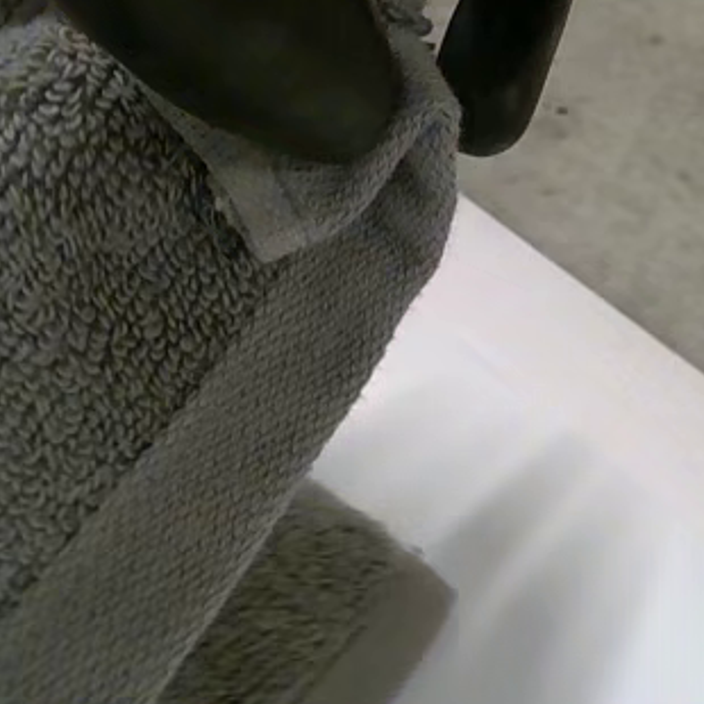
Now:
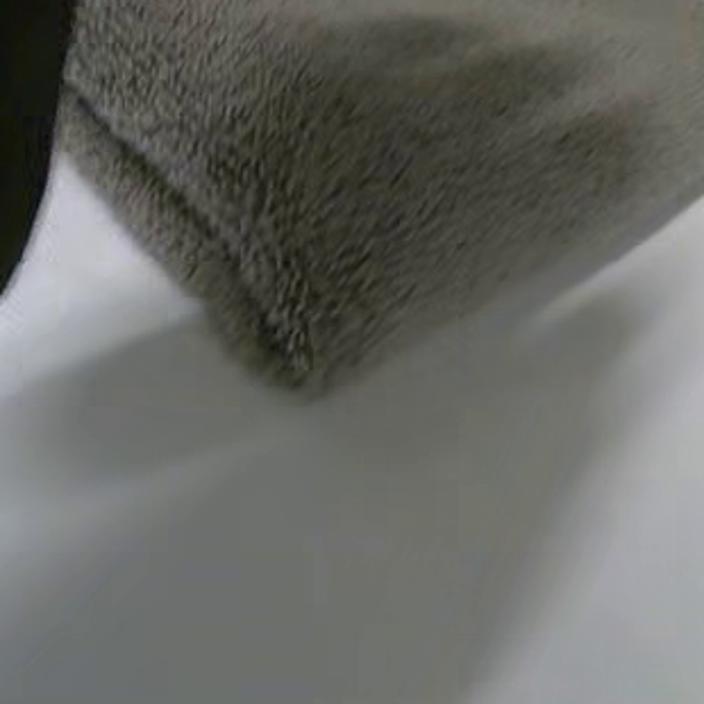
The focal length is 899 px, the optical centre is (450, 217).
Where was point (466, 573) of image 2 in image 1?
out of view
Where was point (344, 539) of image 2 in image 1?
out of view
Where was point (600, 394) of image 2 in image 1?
out of view
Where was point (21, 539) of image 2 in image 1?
out of view
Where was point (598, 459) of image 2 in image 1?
out of view
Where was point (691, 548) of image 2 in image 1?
out of view
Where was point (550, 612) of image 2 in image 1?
out of view
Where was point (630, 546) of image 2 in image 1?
out of view
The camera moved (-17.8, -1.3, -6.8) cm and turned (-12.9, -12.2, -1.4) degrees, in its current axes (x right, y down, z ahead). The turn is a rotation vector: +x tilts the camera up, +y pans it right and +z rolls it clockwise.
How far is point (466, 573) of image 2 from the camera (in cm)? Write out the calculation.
Same point in image 1: out of view, so can't triangulate
Estimated depth ≈ 20.2 cm
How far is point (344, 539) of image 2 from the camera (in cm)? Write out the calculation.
Same point in image 1: out of view, so can't triangulate
Estimated depth ≈ 19.7 cm
